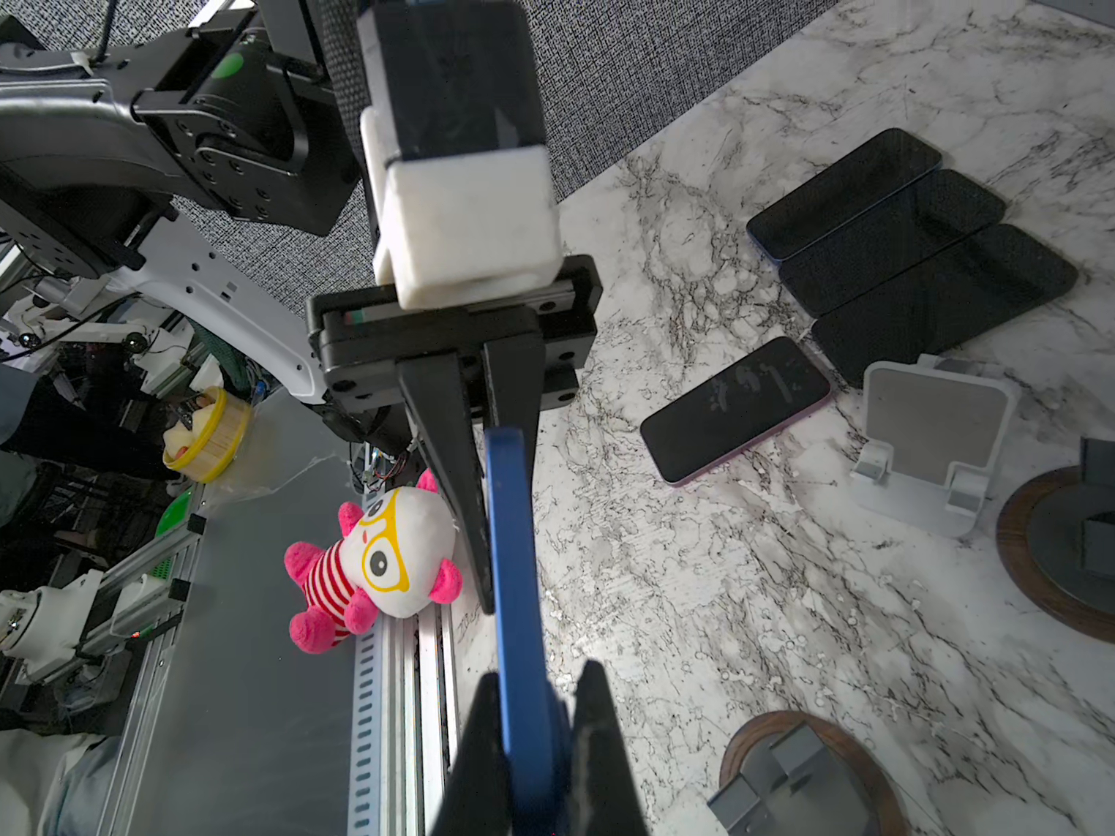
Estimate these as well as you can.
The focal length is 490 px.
1. Would it be wrong to say the phone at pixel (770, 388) is in the left half of the picture?
yes
2. Which side of the phone do I nudge, left or right, so it ends up closer to the middle of the image?
right
